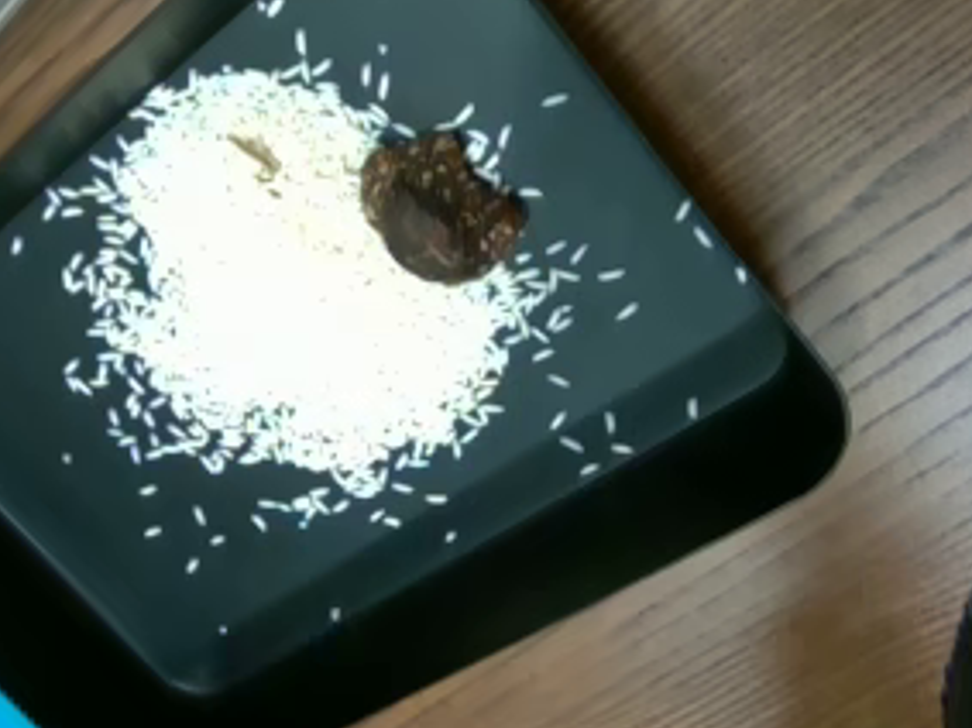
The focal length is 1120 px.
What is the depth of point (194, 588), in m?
0.372
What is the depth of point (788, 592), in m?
0.328
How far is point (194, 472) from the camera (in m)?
0.353
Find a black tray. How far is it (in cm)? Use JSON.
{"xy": [187, 667], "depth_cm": 38.6}
